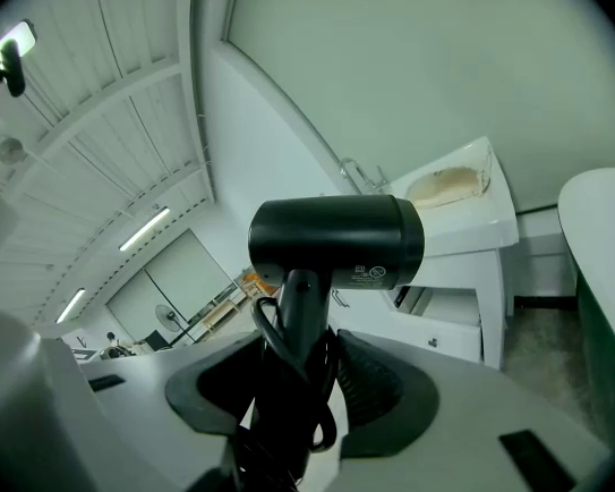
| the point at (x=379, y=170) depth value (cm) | 72.6 |
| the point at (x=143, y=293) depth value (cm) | 327.1 |
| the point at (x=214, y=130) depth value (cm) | 177.1 |
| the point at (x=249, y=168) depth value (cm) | 173.9 |
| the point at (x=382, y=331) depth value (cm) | 72.6 |
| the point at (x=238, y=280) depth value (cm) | 422.0 |
